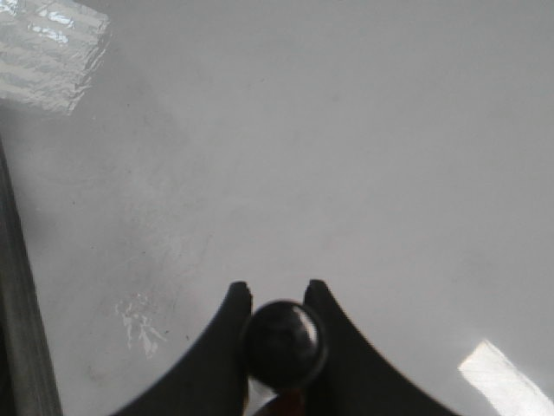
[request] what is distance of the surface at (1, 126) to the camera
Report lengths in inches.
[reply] It's roughly 15.3 in from the lens.
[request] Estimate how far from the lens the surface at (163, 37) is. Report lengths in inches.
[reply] That's 17.5 in.
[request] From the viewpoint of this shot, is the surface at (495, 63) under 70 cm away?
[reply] Yep.
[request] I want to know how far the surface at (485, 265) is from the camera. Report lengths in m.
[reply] That's 0.238 m.
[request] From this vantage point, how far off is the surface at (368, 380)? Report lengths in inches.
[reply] About 2.8 in from the camera.
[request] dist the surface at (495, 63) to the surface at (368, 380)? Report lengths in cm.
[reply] approx 33.4 cm
